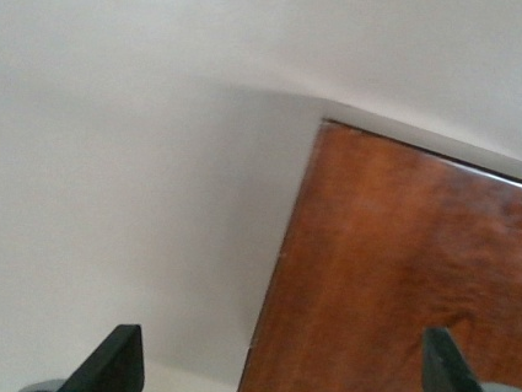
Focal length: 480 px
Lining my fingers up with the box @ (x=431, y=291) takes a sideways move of 106 mm right.
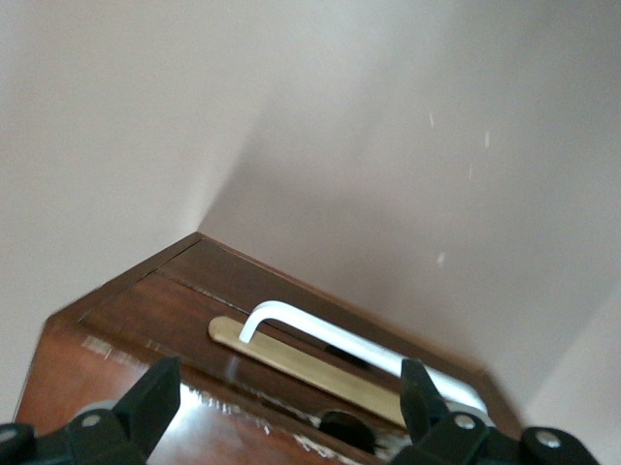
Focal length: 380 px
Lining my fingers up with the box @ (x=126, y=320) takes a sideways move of 95 mm left.
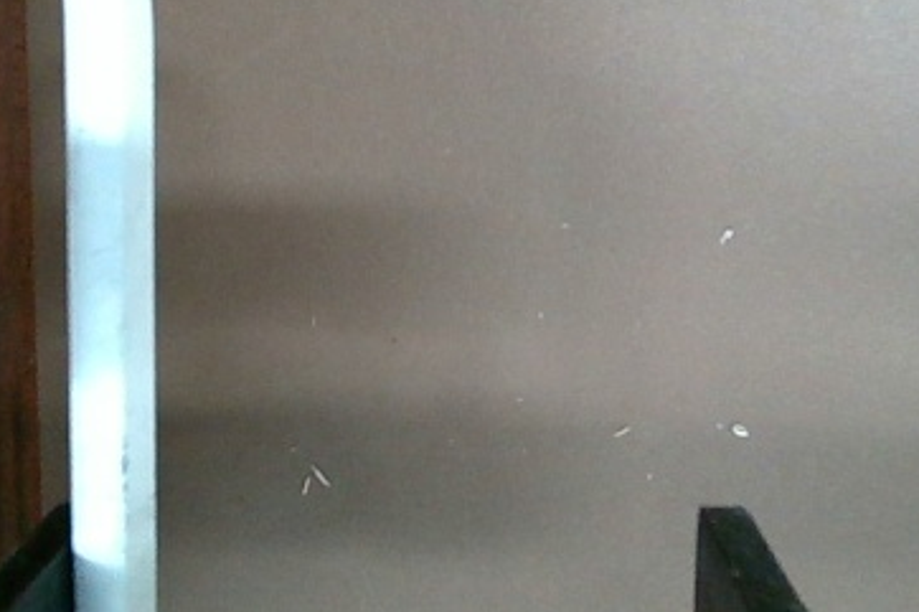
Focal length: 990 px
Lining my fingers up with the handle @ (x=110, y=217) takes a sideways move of 36 mm left.
